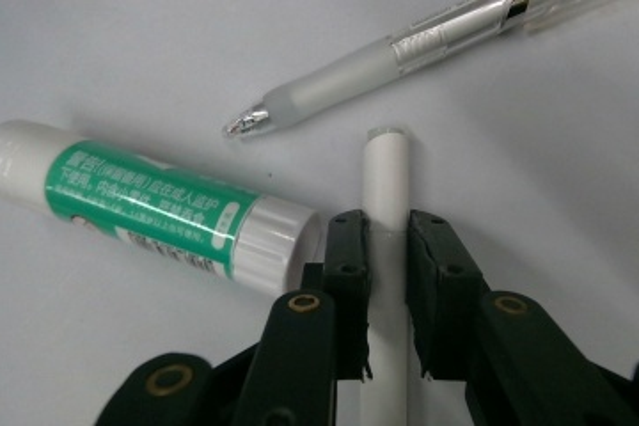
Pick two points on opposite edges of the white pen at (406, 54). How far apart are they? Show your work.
Physical span ~ 1.0 cm
Opposite edges: (398, 33), (413, 69)
Span in the image = sqrt((413 - 398)**2 + (69 - 33)**2) = 39 px
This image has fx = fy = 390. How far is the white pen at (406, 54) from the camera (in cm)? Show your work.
Depth = focal length * physical span / span in the image = 390 * 1.0 / 39 = 10.0 cm
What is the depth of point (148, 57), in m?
0.126
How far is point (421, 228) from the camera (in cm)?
8.2
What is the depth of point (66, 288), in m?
0.127
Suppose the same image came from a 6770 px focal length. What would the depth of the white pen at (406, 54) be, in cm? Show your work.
Depth = focal length * physical span / span in the image = 6770 * 1.0 / 39 = 173.6 cm
